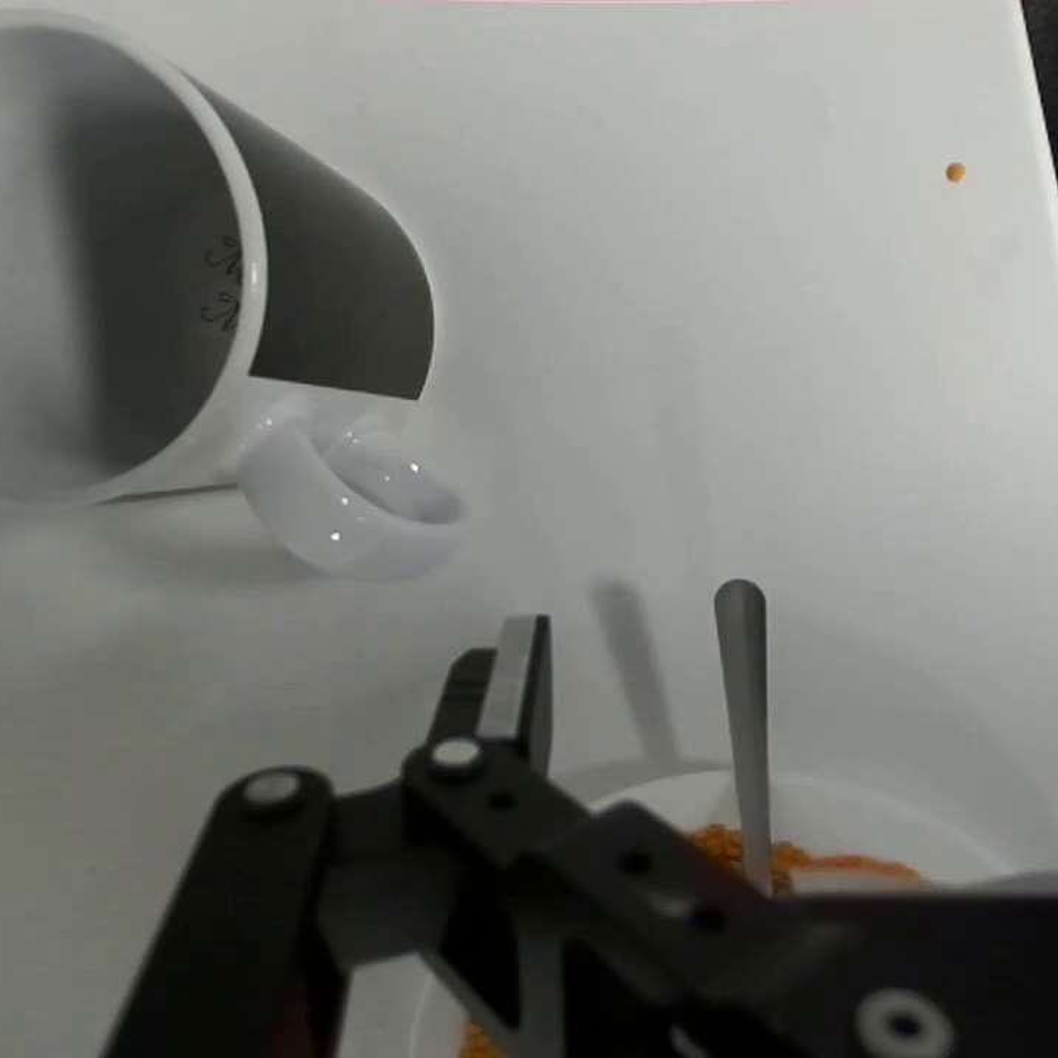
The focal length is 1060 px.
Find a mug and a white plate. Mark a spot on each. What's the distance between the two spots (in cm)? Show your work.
Mug: pixel (124, 299), depth ≈ 26.9 cm
White plate: pixel (835, 817), depth ≈ 27.9 cm
Offset in the image plane ≈ 22.6 cm
Depth offset = 27.9 - 26.9 = 1.0 cm
Distance = sqrt(offset in the image plane^2 + depth offset^2) = sqrt(22.6^2 + 1.0^2) = 22.6 cm
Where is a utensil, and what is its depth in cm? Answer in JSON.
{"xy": [736, 597], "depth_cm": 27.6}
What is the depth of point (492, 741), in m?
0.118
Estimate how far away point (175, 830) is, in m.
0.306
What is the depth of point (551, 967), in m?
0.094
